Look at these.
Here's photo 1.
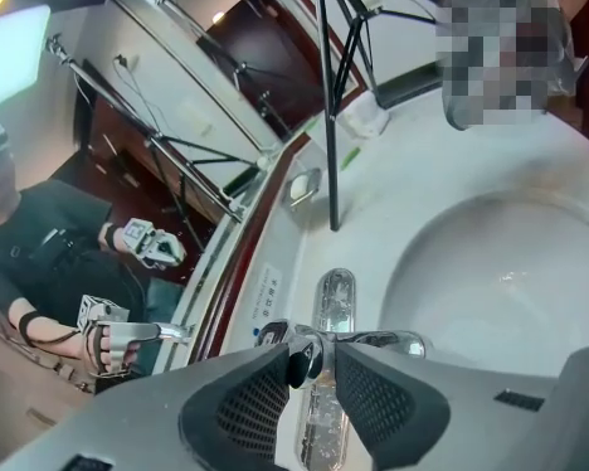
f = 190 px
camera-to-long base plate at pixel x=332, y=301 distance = 256 mm
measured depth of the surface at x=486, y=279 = 148 mm
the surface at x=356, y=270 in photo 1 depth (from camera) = 269 mm
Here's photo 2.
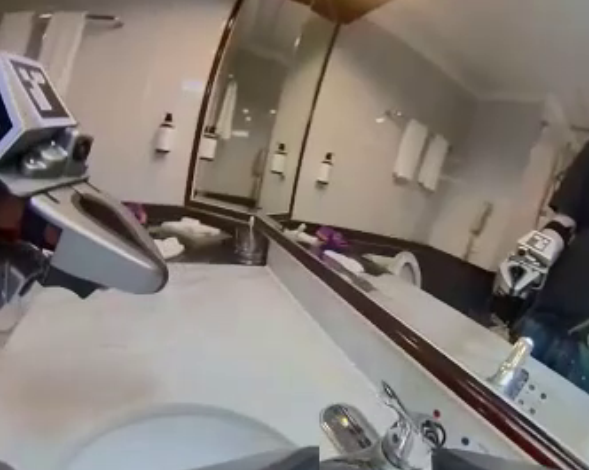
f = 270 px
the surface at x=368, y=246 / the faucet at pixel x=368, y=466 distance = 1577 mm
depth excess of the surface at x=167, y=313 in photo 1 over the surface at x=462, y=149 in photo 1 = 355 mm
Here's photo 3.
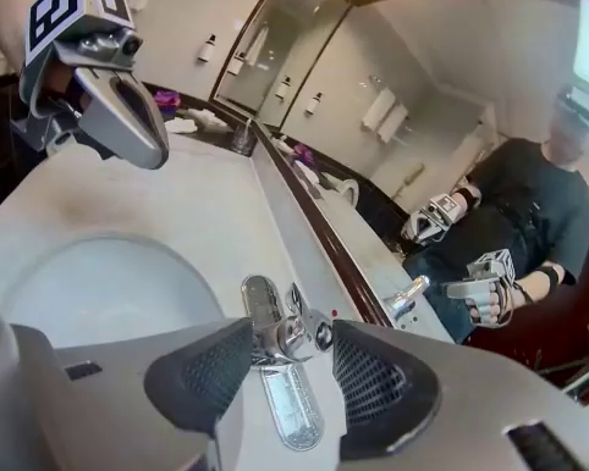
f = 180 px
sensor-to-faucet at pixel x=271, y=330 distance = 205 mm
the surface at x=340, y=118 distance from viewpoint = 1290 mm
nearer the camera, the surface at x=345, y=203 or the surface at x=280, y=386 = The surface at x=280, y=386
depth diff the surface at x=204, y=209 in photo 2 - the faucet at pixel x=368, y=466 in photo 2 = 1053 mm
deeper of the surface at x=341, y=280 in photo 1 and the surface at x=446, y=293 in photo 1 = The surface at x=341, y=280 in photo 1
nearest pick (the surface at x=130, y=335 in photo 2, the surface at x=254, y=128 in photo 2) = The surface at x=130, y=335 in photo 2
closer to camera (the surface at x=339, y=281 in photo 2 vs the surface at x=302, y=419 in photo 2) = The surface at x=302, y=419 in photo 2
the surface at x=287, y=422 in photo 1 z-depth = 177 mm
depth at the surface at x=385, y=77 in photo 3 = 1111 mm
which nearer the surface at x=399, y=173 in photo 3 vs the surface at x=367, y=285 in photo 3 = The surface at x=367, y=285 in photo 3
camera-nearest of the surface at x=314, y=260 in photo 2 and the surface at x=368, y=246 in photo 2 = The surface at x=314, y=260 in photo 2
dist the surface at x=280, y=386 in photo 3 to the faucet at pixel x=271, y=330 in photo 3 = 90 mm
